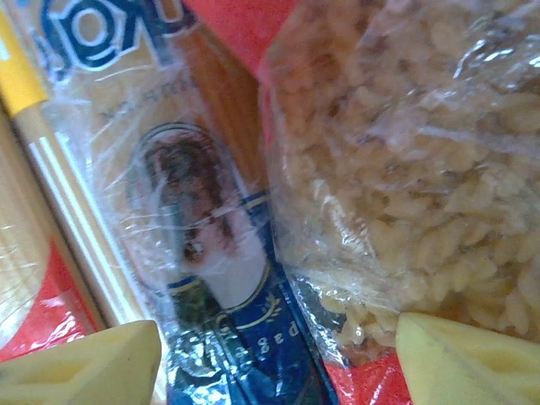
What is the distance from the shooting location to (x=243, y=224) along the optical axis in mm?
95

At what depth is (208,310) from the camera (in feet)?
0.320

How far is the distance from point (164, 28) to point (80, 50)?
23 millimetres

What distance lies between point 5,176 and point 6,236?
0.020 meters

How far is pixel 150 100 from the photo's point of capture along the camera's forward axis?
3.43 inches

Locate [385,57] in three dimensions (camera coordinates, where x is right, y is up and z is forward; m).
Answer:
(0.027, 0.035, 0.079)

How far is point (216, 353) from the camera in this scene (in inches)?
3.92

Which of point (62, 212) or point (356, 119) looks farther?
point (62, 212)

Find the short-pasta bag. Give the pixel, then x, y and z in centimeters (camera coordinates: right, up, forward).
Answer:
(405, 169), at (3.3, 0.8, 8.1)

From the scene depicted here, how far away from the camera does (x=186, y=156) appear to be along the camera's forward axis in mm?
90

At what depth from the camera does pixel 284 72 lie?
0.280 ft

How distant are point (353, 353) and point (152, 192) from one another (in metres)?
0.074

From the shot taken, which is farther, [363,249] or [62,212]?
[62,212]

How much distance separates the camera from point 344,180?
8.5 centimetres

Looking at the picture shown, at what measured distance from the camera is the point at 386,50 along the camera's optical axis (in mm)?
79

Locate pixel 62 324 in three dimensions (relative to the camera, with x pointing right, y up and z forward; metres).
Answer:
(-0.075, -0.043, 0.116)

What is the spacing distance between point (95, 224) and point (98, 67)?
0.056 meters

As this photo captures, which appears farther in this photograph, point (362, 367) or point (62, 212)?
point (62, 212)

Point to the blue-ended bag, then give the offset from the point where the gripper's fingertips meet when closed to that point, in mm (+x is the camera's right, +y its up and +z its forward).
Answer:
[202, 236], offset (-22, 27, 1)
